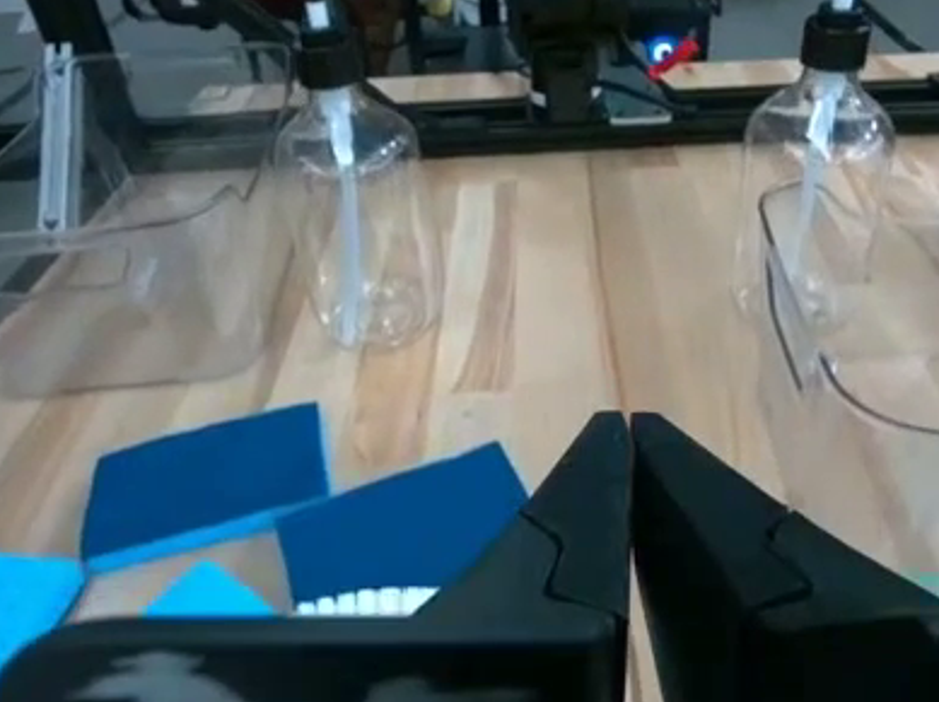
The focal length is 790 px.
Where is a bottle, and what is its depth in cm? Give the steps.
Position in the image: (365, 230)
Edges: (315, 3), (387, 345)
Apparent span = sqrt((387 - 315)^2 + (345 - 3)^2) = 349 px
Real span: about 18.4 cm
Distance from the camera = focal length * real span / apparent span = 790 * 18.4 / 349 = 41.7 cm
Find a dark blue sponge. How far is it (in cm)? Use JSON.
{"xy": [194, 490], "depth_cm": 35.5}
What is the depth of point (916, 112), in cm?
64.5
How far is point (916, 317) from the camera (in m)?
0.456
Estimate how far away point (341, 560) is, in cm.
32.2
